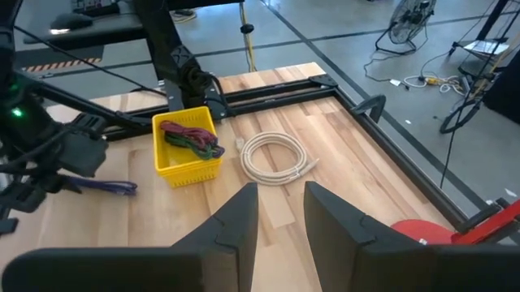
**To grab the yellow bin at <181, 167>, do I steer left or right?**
left

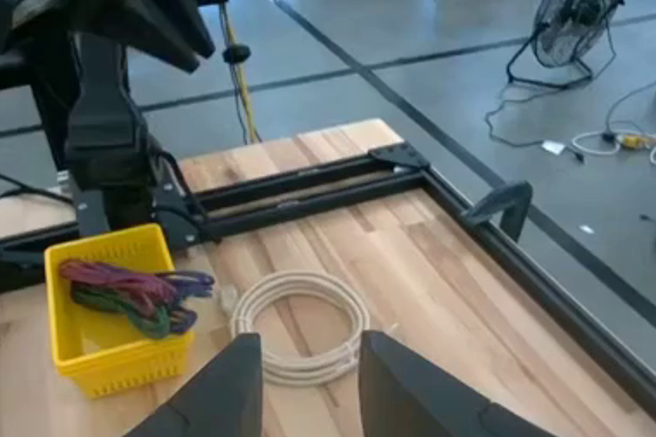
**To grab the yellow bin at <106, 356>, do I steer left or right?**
left

